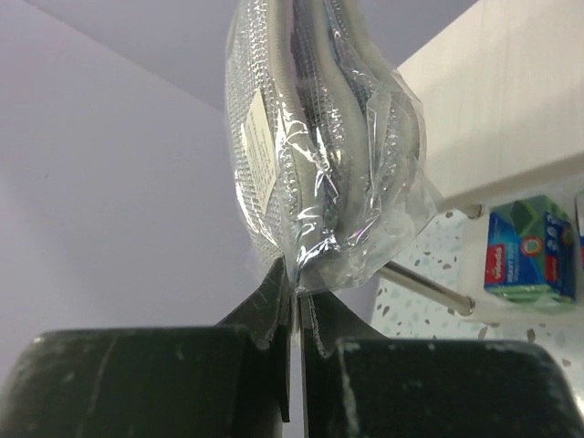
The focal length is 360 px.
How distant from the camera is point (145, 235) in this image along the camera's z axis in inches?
26.06

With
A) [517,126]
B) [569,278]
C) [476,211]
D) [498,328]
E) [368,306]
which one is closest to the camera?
[517,126]

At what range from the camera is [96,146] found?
0.652 m

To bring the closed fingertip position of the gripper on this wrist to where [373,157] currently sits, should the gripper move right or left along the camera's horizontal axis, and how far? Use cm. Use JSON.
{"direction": "right", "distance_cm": 2.5}

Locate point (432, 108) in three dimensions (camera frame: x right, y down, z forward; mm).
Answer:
(112, -98, 302)

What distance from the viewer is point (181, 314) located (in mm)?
663

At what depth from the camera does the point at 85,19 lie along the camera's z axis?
0.646 metres

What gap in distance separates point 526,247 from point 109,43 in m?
0.784

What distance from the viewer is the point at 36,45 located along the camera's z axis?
635mm

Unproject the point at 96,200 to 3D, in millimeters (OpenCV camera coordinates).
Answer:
(-363, -44, 637)

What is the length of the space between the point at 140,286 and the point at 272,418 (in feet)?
2.120

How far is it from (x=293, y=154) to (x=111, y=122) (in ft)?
2.237

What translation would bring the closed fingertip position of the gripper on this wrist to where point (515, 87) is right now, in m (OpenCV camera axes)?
(0.140, -0.106, 0.079)

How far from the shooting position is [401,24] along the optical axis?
1.547 feet

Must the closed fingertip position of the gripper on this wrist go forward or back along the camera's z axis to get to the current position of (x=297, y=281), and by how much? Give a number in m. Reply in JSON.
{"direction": "back", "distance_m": 0.038}

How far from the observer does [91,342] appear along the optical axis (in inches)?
1.29

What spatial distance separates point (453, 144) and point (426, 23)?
0.957 feet

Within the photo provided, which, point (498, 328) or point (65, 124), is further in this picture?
point (65, 124)

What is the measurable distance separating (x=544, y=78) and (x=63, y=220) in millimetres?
685

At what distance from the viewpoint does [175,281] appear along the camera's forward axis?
0.670 m

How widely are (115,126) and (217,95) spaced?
20.5cm

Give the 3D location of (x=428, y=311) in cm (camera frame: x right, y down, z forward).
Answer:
(24.1, 16.2, 66.7)

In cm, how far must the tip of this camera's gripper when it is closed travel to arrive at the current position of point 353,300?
71.5

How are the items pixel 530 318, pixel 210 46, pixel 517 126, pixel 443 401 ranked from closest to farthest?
pixel 443 401, pixel 517 126, pixel 530 318, pixel 210 46

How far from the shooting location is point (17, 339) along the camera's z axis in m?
0.553

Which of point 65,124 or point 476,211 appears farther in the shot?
point 65,124

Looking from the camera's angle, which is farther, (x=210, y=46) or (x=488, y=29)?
(x=210, y=46)
